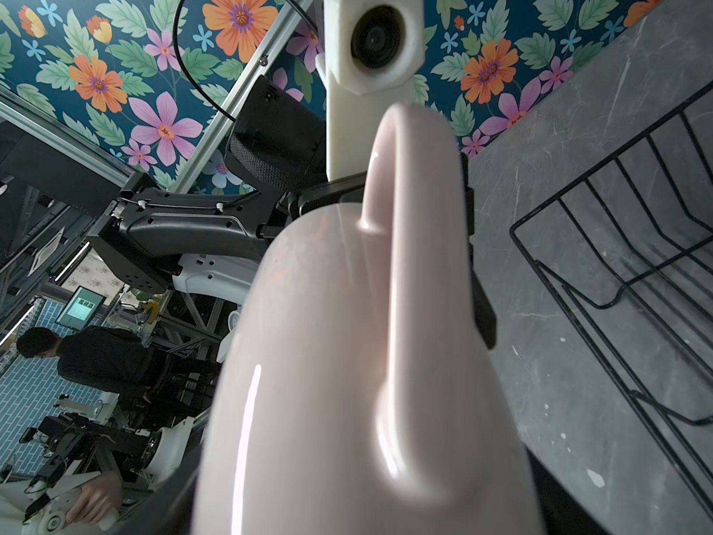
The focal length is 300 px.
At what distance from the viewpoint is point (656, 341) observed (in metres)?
0.281

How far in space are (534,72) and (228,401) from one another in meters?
0.686

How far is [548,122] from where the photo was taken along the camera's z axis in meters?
0.491

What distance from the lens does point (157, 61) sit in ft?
1.685

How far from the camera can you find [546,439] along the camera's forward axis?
0.308m

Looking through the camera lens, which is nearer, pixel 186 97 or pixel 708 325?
pixel 708 325

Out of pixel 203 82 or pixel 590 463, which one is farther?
pixel 203 82

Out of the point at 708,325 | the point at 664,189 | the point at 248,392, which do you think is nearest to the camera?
the point at 248,392

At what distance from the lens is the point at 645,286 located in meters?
0.303

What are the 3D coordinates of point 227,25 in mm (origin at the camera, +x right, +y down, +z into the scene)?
(-214, -372, 483)

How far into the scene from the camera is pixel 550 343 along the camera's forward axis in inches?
13.53

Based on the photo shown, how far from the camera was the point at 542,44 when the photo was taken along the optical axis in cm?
51.3

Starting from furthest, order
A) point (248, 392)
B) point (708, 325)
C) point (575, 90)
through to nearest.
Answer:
1. point (575, 90)
2. point (708, 325)
3. point (248, 392)

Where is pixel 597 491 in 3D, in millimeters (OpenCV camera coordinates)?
(207, 180, 267)

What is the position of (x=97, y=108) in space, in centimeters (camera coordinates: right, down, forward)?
(-50.0, -28.5, 56.2)

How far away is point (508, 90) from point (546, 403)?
506mm

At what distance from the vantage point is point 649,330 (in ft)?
0.945

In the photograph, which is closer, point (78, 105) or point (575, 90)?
point (575, 90)

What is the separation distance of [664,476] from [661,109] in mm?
383

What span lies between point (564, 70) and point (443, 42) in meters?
0.230

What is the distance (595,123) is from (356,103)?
0.472 m

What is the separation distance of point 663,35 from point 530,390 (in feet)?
1.606

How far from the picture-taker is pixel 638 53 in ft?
1.408
